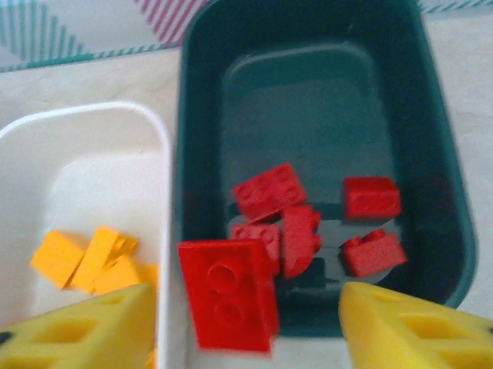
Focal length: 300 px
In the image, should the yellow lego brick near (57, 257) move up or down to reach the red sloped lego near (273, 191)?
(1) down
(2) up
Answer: 2
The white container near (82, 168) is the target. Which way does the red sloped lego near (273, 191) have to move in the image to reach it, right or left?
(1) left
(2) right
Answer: 1
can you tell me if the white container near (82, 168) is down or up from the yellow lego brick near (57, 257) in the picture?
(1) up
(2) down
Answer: 1
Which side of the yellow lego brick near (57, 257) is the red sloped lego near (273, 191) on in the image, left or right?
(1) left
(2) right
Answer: 2
